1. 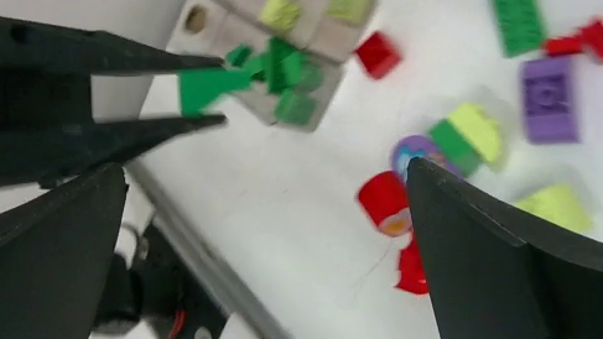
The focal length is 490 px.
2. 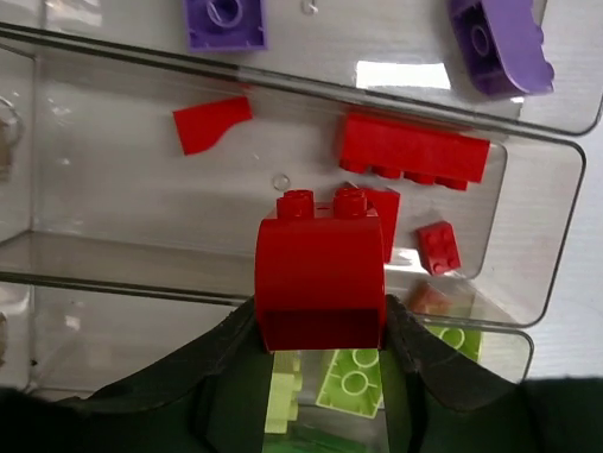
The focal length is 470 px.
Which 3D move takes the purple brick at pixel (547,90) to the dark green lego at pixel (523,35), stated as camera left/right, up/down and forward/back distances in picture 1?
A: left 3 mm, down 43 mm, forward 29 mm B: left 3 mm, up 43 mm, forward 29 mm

B

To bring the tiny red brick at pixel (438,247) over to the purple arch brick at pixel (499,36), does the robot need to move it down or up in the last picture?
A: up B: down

A

